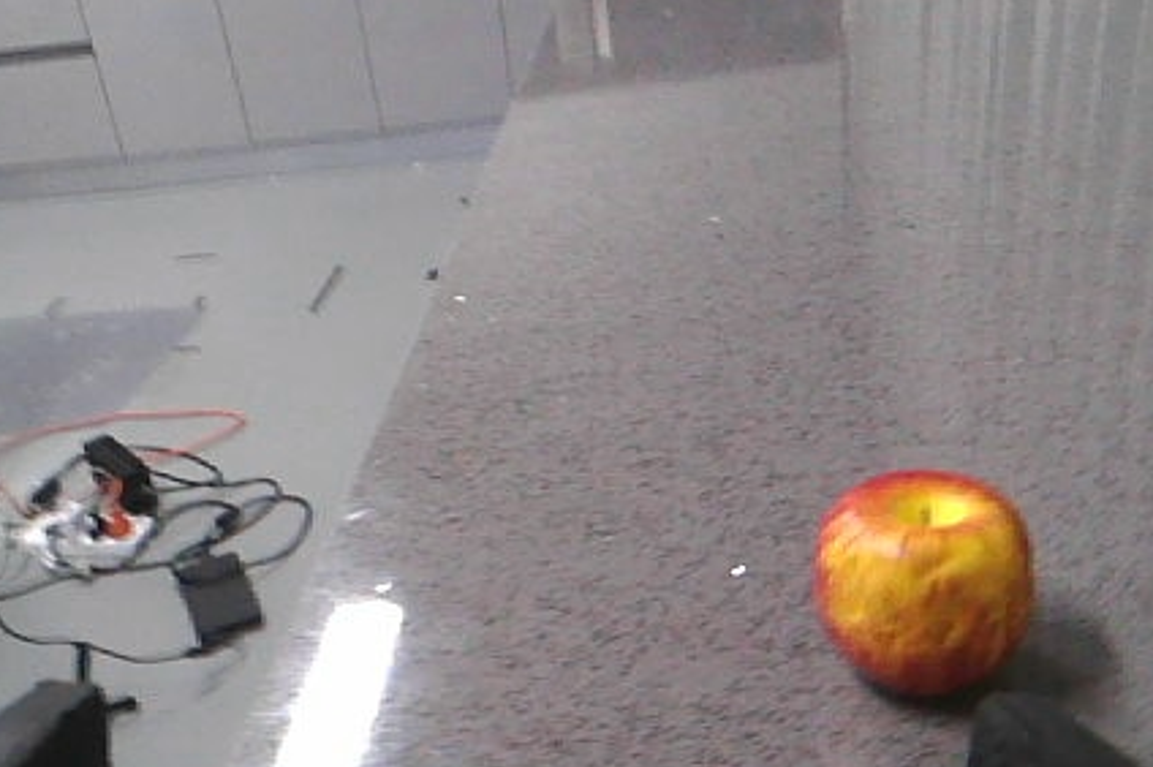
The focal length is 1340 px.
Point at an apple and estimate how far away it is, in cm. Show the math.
Location: (920, 548)
Opposite edges: (923, 471), (923, 694)
Span in pixels = 694 − 471 = 223 px
Actual span ≈ 7.8 cm
Depth = focal length × actual span ÷ span in pixels = 1340 × 7.8 ÷ 223 = 46.9 cm
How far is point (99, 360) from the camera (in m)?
3.05
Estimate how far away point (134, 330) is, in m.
3.17
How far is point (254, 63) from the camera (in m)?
3.95
